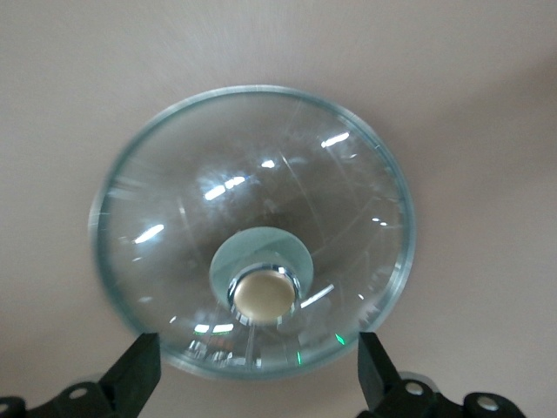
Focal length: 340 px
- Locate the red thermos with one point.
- I don't see the red thermos anywhere in the frame.
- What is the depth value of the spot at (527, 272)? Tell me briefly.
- About 11.6 inches from the camera.
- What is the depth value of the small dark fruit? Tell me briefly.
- I can't see the small dark fruit here.
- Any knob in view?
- Yes
